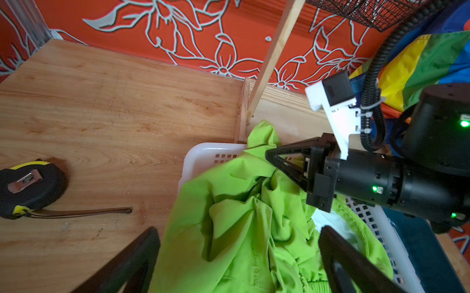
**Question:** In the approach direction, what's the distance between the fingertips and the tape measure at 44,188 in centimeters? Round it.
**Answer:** Approx. 12cm.

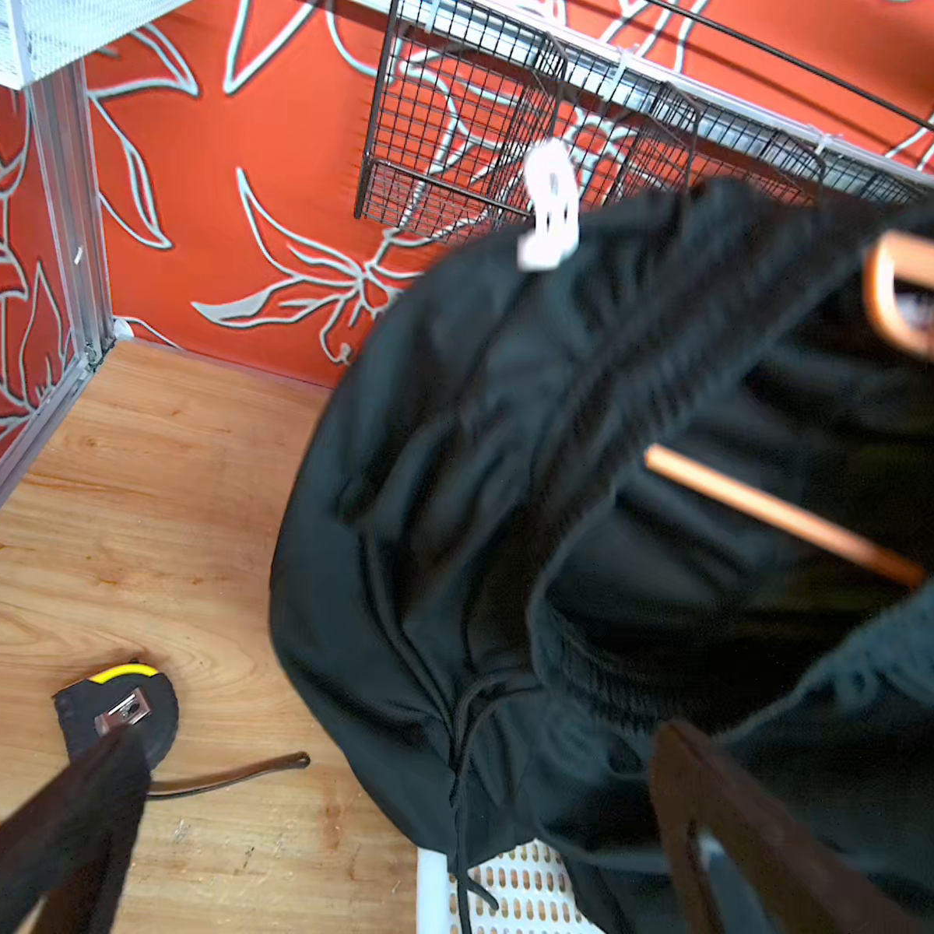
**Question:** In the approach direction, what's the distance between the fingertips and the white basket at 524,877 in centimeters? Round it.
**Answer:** Approx. 15cm.

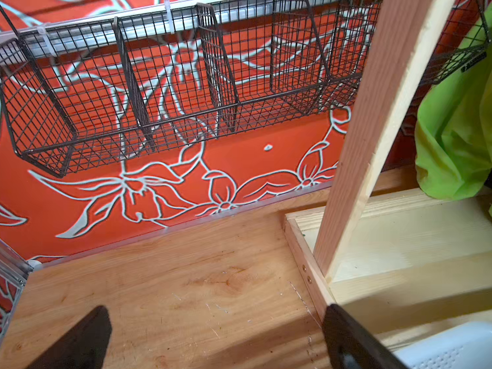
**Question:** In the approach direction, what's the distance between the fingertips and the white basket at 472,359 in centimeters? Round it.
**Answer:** Approx. 9cm.

